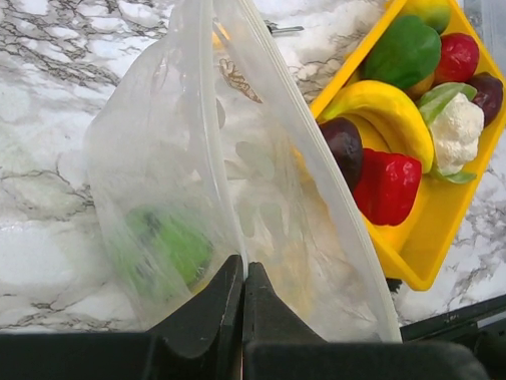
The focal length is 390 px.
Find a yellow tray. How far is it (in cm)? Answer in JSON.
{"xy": [412, 249], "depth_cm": 50.7}
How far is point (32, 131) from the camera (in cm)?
32.4
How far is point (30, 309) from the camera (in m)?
0.311
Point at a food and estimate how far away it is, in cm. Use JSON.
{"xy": [405, 53], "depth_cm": 45.3}
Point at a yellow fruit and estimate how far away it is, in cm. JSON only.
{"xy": [381, 103], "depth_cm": 44.2}
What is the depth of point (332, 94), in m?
0.406
